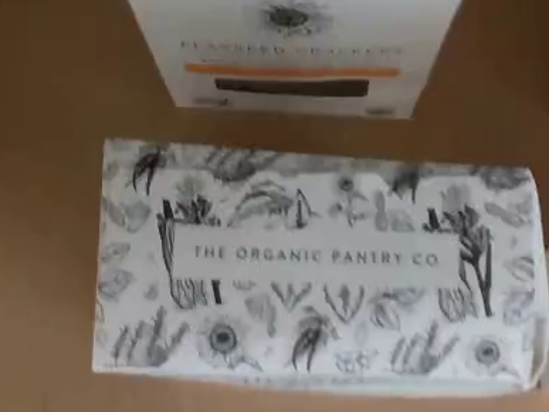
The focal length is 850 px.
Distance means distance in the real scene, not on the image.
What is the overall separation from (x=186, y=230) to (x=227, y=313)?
0.99 inches

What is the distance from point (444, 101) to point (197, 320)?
0.826 feet

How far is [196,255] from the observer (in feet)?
0.760

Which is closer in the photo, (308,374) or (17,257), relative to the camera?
(308,374)

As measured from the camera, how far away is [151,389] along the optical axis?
0.406 meters

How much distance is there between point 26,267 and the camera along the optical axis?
0.417 metres

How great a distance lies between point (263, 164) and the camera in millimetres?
238

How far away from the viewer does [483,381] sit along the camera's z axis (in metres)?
0.231

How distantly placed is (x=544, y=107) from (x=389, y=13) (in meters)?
0.155

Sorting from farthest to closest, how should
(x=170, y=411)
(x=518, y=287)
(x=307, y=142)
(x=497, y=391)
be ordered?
(x=307, y=142)
(x=170, y=411)
(x=497, y=391)
(x=518, y=287)

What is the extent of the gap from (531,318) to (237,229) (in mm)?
82

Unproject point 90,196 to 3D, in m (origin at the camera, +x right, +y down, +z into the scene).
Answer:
(-0.091, -0.004, 0.425)

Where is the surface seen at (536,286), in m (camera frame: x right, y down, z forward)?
(0.070, 0.021, 0.226)

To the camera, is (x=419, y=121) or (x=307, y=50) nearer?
(x=307, y=50)

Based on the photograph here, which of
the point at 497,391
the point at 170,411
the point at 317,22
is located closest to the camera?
the point at 497,391

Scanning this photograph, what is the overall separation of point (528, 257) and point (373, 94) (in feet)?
0.625

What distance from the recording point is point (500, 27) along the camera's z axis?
45.0 centimetres

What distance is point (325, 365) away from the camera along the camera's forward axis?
0.228 meters

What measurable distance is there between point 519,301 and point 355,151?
0.715 ft

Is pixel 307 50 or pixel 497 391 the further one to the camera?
pixel 307 50

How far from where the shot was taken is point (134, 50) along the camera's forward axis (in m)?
0.443

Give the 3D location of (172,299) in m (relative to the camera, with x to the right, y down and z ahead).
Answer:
(-0.028, 0.025, 0.230)

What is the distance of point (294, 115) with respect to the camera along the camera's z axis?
17.13 inches
